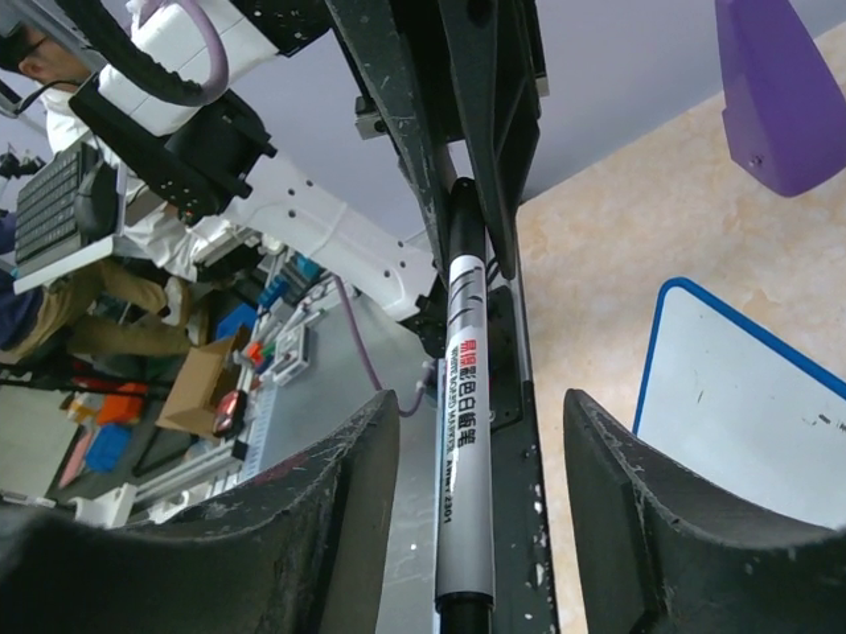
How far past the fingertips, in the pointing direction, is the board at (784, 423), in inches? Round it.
approximately 3 in
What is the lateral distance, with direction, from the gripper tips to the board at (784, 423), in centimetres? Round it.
16 cm to the right
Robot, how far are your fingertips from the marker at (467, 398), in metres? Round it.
approximately 0.02 m
